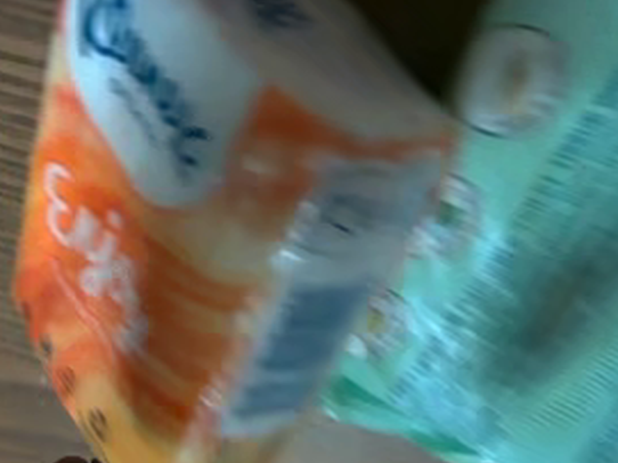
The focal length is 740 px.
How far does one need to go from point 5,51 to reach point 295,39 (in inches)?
2.78

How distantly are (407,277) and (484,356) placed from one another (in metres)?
0.018

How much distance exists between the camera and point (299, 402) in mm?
100

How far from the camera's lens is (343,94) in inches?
2.94

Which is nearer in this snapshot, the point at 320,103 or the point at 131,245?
the point at 320,103

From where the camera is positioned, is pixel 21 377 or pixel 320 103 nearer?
pixel 320 103

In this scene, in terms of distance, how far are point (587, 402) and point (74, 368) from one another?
7.7cm

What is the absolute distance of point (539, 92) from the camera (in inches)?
3.26

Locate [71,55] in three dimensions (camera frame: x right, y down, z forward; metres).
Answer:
(-0.031, -0.023, 0.095)

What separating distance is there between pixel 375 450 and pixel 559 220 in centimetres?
8.6

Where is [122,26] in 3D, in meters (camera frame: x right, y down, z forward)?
(-0.022, -0.024, 0.085)

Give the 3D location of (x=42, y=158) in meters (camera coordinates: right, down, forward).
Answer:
(-0.040, -0.011, 0.109)

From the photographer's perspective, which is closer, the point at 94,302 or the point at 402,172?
the point at 402,172

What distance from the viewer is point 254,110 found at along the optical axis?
0.242 feet

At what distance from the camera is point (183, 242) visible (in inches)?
3.37

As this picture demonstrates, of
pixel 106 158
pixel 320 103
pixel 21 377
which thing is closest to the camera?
pixel 320 103

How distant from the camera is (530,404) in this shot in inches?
4.27

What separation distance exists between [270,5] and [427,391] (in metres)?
0.060

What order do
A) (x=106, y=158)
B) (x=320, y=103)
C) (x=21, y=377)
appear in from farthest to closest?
(x=21, y=377) → (x=106, y=158) → (x=320, y=103)

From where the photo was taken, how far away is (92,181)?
0.322 feet

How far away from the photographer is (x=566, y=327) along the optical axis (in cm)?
10.0

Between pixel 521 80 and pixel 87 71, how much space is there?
53 mm

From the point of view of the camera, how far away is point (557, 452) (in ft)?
0.371
